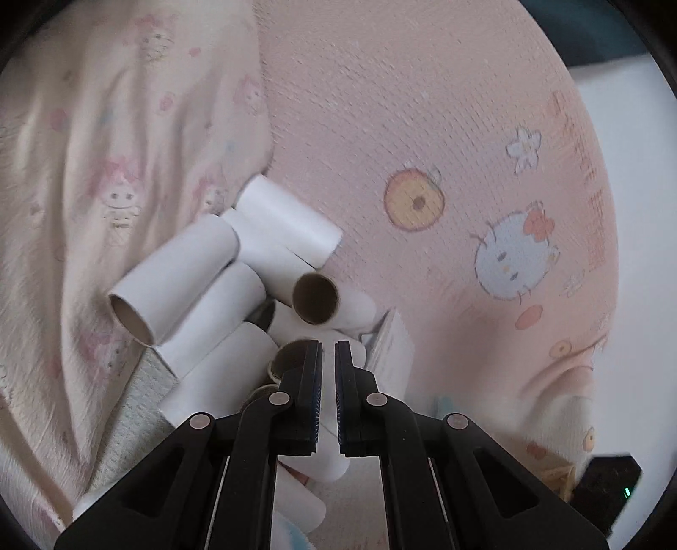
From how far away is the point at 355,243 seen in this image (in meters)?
0.246

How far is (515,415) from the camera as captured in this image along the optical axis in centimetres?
44.5

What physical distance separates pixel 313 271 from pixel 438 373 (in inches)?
12.27

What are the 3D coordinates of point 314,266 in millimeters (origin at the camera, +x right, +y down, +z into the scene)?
(-17, -12, 203)

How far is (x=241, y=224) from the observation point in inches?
7.24

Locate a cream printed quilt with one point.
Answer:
(105,169)

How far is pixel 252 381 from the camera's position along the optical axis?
0.513ft

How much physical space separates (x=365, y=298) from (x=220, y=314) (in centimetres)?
16.9

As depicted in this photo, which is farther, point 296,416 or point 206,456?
point 296,416

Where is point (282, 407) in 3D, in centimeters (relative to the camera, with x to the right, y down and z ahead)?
(-1.7, 4.0, 7.4)

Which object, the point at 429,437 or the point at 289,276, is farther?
the point at 289,276

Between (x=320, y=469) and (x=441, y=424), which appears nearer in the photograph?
(x=441, y=424)

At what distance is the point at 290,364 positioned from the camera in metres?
0.159

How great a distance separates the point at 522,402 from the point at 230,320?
639 millimetres

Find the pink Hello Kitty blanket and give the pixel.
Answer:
[423,127]

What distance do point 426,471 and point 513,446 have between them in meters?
0.624

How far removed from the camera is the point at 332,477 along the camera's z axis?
0.159 m

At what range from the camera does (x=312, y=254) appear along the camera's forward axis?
0.649 feet

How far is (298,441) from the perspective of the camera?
6.6cm
